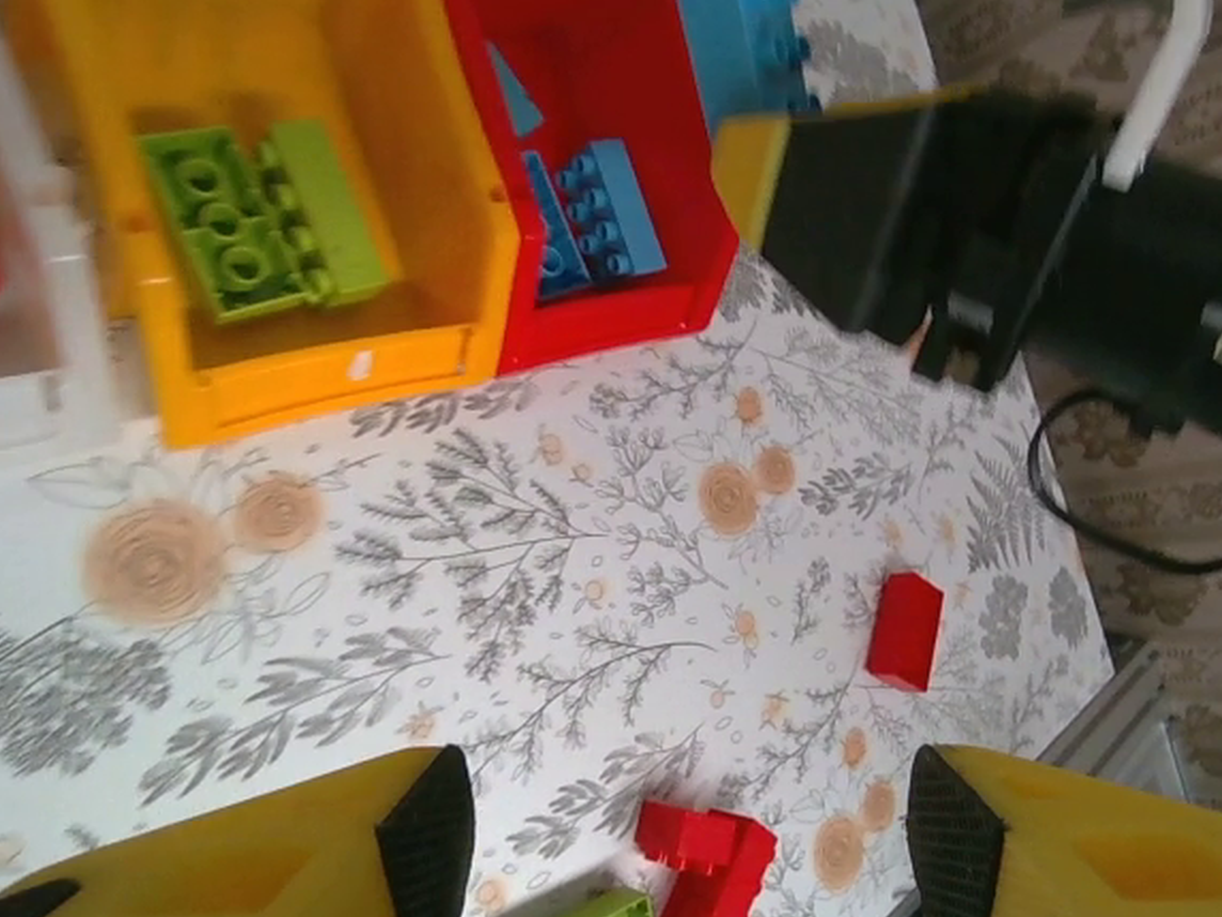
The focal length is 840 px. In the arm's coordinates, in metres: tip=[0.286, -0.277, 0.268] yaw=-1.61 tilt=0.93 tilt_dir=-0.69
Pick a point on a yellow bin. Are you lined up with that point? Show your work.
Yellow bin: pixel (131, 52)
Spot straight below the gripper: (233, 721)
Gap right in the picture ≈ -0.059 m
Gap up in the picture ≈ 0.232 m
Picture right, in the arm's axes = (cos(yaw), sin(yaw)) = (cos(-1.61), sin(-1.61)) = (-0.039, -0.999)
Picture up, in the arm's axes = (-sin(yaw), cos(yaw)) = (0.999, -0.039)
Move = gap right × picture right + gap up × picture up = -0.059 × (-0.039, -0.999) + 0.232 × (0.999, -0.039) = (0.234, 0.050) m
Target = tip + move = (0.286, -0.277) + (0.234, 0.050) = (0.520, -0.227) m
Distance to move = √(0.234² + 0.050²) = 0.239 m
Lined up (within 0.02 m)? 0.239 ≥ 0.02, so no
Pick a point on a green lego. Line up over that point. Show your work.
Green lego: pixel (308, 184)
Spot straight below the gripper: (233, 721)
Gap right in the picture ≈ -0.002 m
Gap up in the picture ≈ 0.186 m
Picture right, in the arm's axes = (cos(yaw), sin(yaw)) = (cos(-1.61), sin(-1.61)) = (-0.039, -0.999)
Picture up, in the arm's axes = (-sin(yaw), cos(yaw)) = (0.999, -0.039)
Move = gap right × picture right + gap up × picture up = -0.002 × (-0.039, -0.999) + 0.186 × (0.999, -0.039) = (0.186, -0.005) m
Target = tip + move = (0.286, -0.277) + (0.186, -0.005) = (0.472, -0.282) m
Distance to move = √(0.186² + (-0.005)²) = 0.186 m
Already lined up (within 0.02 m)? 0.186 ≥ 0.02, so no
